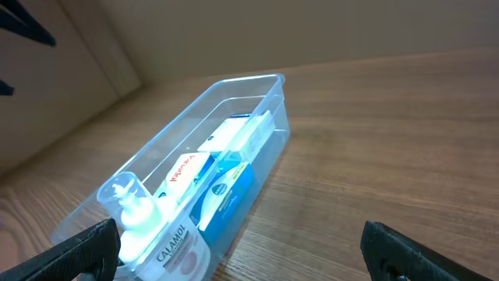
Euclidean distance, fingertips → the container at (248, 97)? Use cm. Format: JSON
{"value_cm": 34.0}
